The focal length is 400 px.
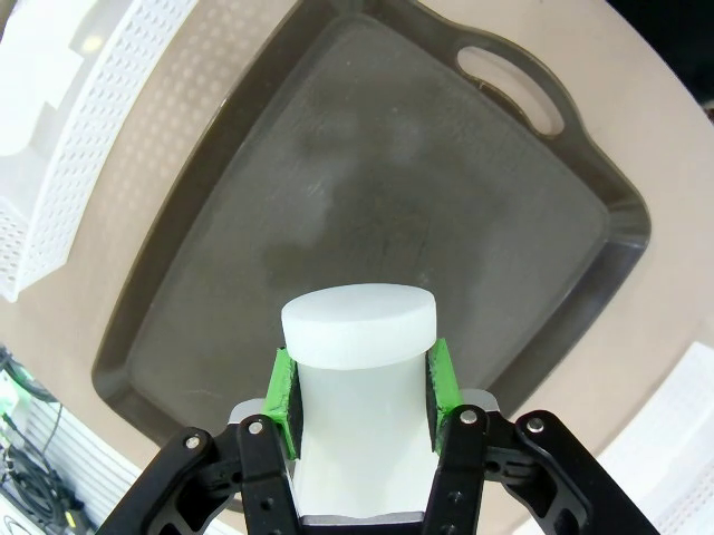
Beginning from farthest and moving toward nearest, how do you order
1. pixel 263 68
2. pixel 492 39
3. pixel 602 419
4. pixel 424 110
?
pixel 602 419 > pixel 424 110 > pixel 263 68 > pixel 492 39

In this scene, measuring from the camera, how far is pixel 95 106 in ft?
0.665

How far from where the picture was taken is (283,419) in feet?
0.353

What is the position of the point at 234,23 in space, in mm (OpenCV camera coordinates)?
(-86, -178, 235)

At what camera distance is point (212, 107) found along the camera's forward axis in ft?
0.829

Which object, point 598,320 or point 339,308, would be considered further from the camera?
point 598,320

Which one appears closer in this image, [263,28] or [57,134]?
[263,28]

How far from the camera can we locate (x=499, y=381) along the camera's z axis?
29.1 cm

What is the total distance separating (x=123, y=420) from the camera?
328mm

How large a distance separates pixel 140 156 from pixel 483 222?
9.94 inches

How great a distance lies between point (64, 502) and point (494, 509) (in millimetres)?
759

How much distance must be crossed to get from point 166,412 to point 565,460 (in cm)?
33.1

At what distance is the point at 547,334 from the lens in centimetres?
27.5

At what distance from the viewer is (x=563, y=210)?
257mm

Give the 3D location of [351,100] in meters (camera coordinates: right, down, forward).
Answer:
(-0.004, -0.115, 0.246)

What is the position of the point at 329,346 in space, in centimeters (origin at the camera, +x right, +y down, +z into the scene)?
(-0.8, 2.0, 11.8)

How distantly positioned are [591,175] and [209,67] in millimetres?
277

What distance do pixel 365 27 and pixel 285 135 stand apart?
9.1cm

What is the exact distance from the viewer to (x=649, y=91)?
0.761 feet

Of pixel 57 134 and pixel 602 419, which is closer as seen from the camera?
pixel 57 134

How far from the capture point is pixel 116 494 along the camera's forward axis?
55.1 centimetres

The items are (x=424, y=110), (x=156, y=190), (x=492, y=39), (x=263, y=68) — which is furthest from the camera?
(x=156, y=190)

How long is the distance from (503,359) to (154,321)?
0.891 ft
